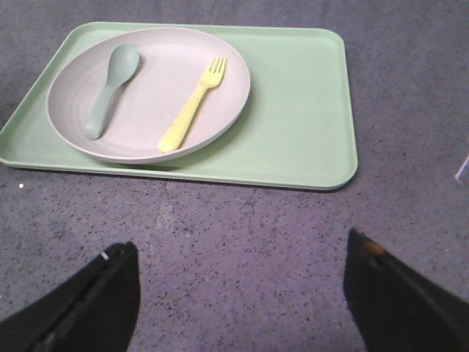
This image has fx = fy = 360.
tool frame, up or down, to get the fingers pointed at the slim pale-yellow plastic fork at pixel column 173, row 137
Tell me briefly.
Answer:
It's down.
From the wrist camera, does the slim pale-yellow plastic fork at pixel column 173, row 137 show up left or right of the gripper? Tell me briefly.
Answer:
Should be left.
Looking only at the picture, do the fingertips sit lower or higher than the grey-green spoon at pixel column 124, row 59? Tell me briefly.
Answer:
The fingertips are lower in the picture.
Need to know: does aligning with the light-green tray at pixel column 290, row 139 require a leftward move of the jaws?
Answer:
no
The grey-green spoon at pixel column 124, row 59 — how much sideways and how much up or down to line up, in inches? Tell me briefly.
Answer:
The move is 5.6 in left and 1.5 in up.
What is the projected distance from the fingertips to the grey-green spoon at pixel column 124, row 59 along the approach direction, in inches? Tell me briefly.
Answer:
About 14.9 in, forward only.
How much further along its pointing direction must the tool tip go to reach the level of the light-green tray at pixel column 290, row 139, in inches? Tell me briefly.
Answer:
Approximately 10.6 in.
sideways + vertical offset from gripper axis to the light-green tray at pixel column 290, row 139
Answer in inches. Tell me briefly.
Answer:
The gripper should go 2.2 in right and 1.4 in down.
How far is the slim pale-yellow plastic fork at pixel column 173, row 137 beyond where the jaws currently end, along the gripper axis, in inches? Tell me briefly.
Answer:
About 10.4 in.
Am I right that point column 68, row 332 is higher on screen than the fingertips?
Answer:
No.
